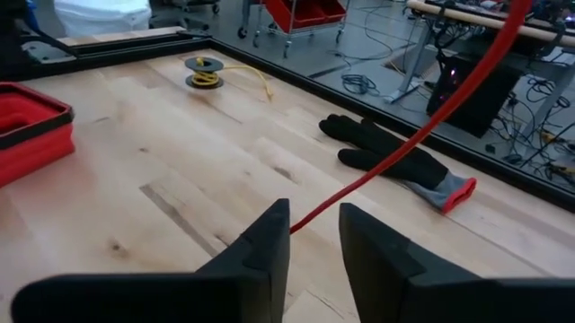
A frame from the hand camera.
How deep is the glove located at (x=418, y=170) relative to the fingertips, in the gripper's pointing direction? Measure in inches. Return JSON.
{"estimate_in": 9.8}

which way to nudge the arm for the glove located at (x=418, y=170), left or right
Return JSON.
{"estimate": "right"}

